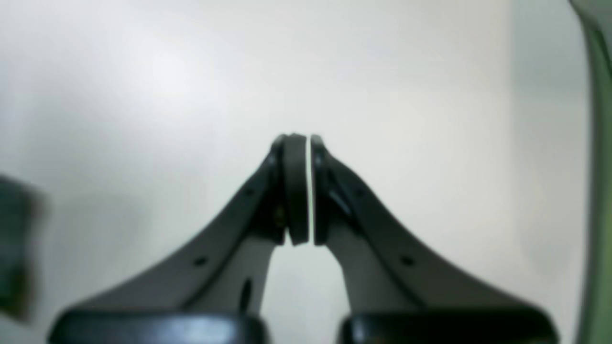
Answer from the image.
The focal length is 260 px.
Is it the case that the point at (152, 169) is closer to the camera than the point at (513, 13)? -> yep
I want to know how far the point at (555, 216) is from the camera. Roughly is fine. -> 25 cm
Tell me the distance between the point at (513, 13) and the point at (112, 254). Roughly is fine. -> 44 cm
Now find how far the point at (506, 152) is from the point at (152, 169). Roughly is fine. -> 31 cm
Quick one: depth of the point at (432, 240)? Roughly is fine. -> 22 cm
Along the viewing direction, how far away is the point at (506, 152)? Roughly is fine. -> 25 cm
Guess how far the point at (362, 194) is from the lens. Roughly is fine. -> 8 cm
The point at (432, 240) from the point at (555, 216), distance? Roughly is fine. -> 13 cm
